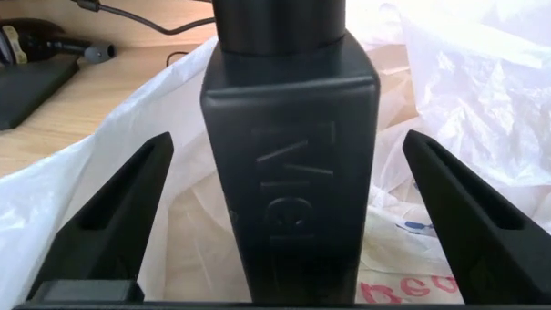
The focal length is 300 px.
Operator: Is the spot at pixel <460, 57> in excess of 30 cm from the lens?
Robot: No.
Operator: Is the spot at pixel <430, 144> in excess of 4.7 cm from the lens?
Robot: Yes.
Operator: Is the spot at pixel <444, 197> in excess of 4 cm from the lens?
Robot: Yes.
Operator: Is the spot at pixel <276, 238> in excess of 3 cm from the lens?
Robot: Yes.
Operator: Is the spot at pixel <405, 180> in excess of 40 cm from the lens?
Robot: No.
